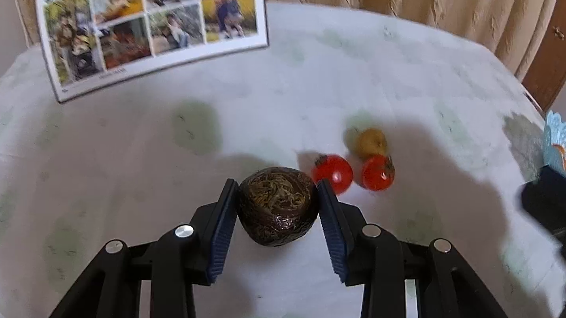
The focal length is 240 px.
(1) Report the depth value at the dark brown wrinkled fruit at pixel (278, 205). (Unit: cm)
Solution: 10.1
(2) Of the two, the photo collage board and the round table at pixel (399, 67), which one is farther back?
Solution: round table
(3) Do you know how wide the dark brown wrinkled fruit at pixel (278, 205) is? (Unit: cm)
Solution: 3.6
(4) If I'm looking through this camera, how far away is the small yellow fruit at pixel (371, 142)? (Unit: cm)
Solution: 18.1
